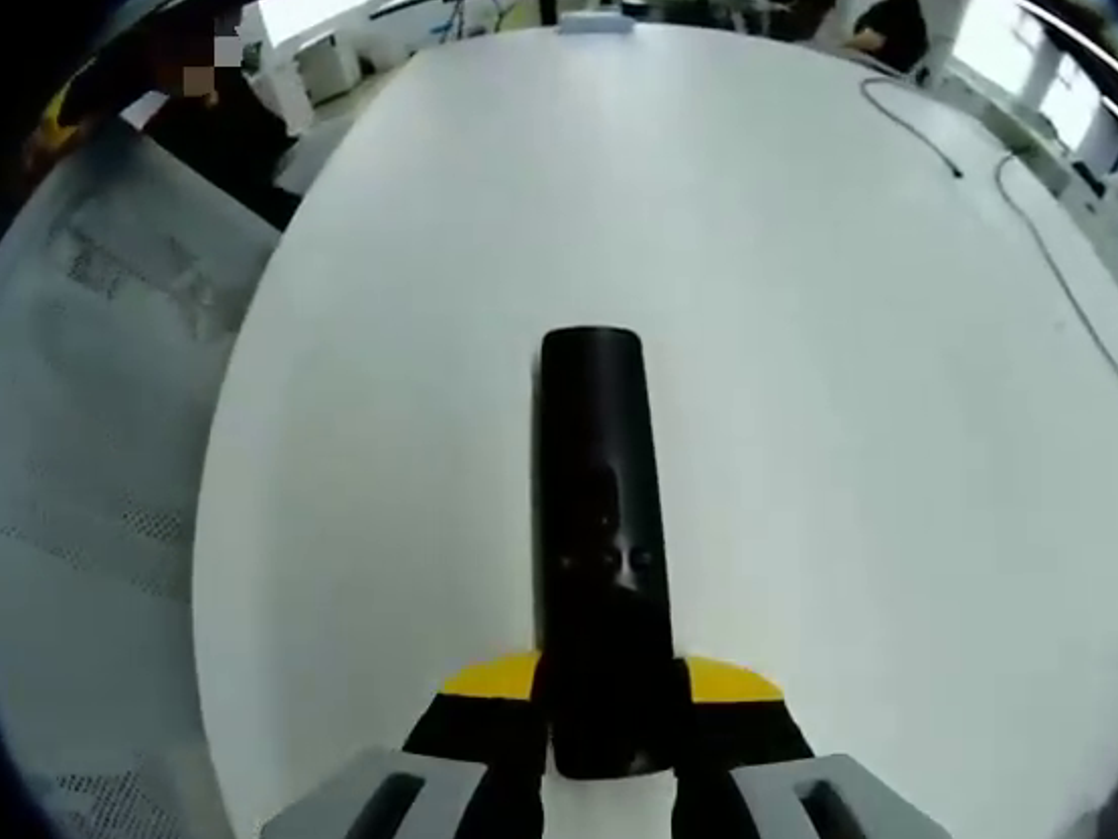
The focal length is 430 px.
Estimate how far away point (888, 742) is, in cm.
10.7
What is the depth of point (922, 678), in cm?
11.6
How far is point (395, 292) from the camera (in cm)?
18.2
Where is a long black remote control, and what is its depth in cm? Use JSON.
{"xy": [609, 641], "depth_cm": 10.8}
